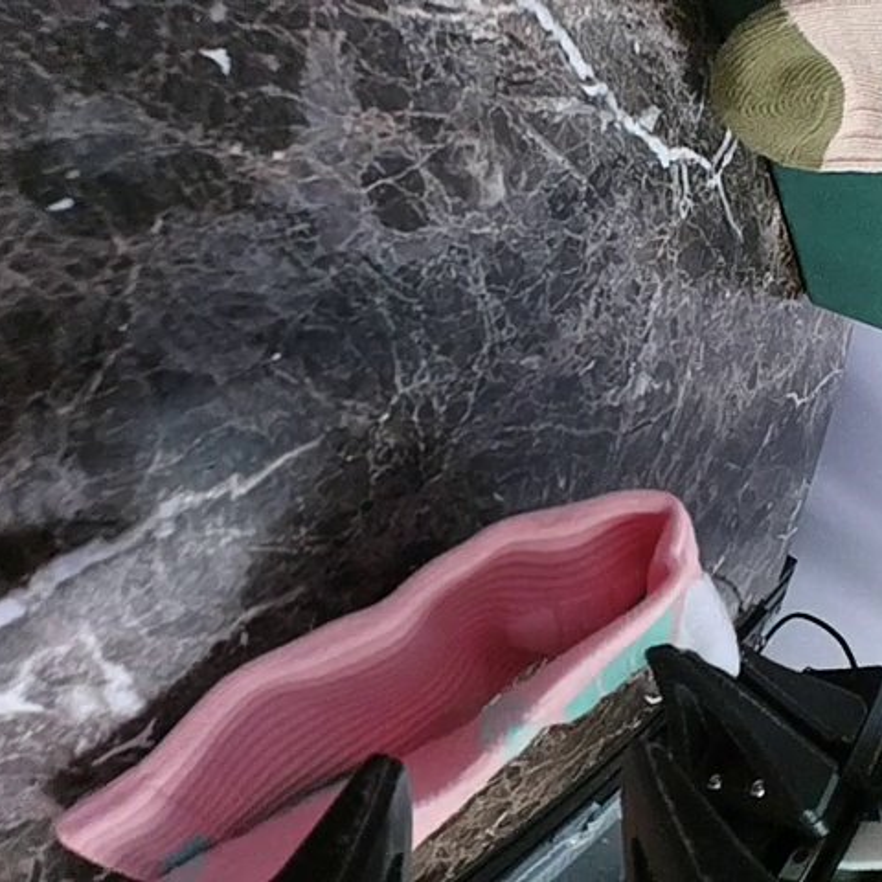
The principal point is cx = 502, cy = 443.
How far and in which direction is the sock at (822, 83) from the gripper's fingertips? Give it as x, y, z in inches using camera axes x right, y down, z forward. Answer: [3.9, -6.5, 2.8]
